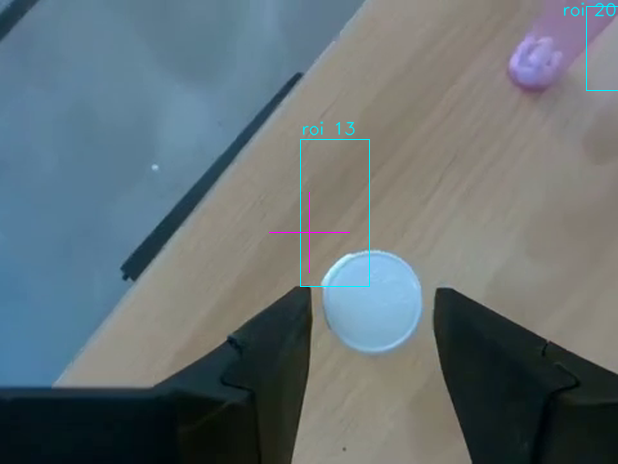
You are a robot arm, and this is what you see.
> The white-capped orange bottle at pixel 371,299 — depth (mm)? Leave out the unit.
105
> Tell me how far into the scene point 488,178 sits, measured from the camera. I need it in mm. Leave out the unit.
164
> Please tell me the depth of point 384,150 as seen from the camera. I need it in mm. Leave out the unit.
173
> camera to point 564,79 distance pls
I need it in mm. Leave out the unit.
168
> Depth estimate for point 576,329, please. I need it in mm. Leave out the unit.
151
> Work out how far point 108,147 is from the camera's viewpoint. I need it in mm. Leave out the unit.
1106
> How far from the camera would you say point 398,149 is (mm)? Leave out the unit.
171
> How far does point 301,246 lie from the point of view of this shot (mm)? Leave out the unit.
171
